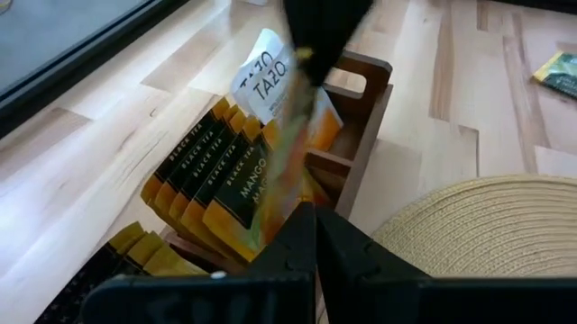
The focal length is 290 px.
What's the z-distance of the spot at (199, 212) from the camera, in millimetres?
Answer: 124 millimetres
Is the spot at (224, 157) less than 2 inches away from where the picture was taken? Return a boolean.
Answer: False
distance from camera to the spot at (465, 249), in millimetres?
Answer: 184 millimetres
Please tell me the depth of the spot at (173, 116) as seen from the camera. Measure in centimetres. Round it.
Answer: 25 centimetres
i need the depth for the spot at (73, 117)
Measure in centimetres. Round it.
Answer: 25 centimetres
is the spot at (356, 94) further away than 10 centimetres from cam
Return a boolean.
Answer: True
